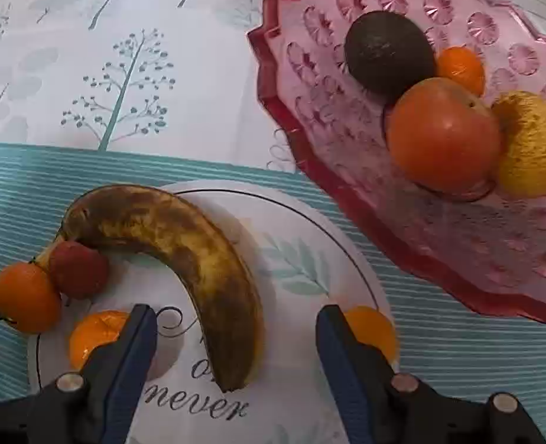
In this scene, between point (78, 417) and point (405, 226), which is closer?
point (78, 417)

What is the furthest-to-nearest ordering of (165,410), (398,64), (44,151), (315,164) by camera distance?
1. (44,151)
2. (398,64)
3. (165,410)
4. (315,164)

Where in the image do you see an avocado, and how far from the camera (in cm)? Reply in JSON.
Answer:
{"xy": [389, 57], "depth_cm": 19.3}

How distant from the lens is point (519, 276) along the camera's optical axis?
142 millimetres

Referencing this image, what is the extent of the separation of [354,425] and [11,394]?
195 mm

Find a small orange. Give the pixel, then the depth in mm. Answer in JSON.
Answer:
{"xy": [374, 331], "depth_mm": 157}

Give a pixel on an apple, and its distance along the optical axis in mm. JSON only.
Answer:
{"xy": [442, 133], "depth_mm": 175}

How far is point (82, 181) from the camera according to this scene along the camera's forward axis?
0.207 meters

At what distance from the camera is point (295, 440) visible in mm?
160

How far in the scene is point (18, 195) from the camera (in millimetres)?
201

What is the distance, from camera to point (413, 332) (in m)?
0.185

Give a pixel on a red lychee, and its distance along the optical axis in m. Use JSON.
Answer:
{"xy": [78, 269], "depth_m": 0.159}

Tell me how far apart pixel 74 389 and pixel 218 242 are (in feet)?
0.350

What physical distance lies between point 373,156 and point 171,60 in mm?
167

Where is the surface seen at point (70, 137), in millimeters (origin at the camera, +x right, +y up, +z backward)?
(-142, 60, -220)

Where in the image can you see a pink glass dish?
(442, 237)

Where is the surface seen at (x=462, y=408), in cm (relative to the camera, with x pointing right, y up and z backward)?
(4.7, -4.5, -7.1)

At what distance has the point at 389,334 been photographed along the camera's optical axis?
0.517 ft

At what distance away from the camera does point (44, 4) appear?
289mm

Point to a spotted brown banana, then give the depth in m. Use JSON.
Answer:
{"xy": [176, 261], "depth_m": 0.168}

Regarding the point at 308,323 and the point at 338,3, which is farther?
the point at 338,3

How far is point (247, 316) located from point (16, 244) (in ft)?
0.512

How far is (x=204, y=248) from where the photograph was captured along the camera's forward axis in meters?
0.166
